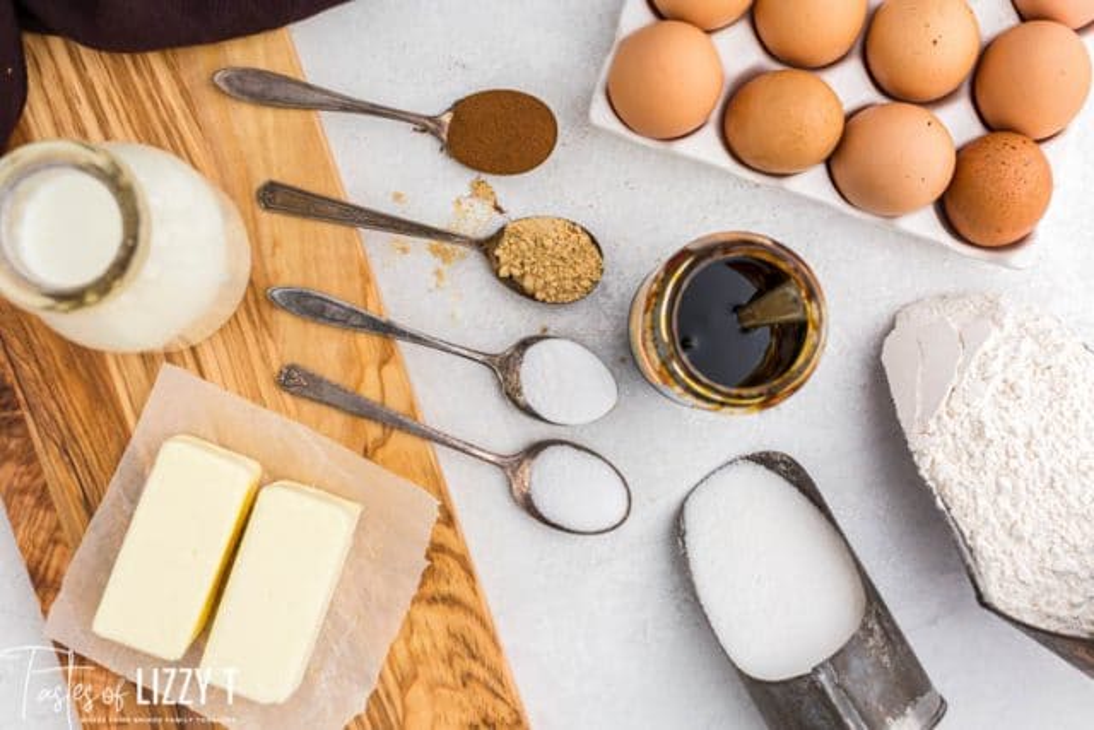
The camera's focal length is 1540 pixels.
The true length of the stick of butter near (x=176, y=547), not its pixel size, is 3.1 inches.
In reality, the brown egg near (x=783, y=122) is 1.7 inches wide.
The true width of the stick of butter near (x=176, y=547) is 1.5 inches.
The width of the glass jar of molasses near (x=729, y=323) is 2.8 inches.
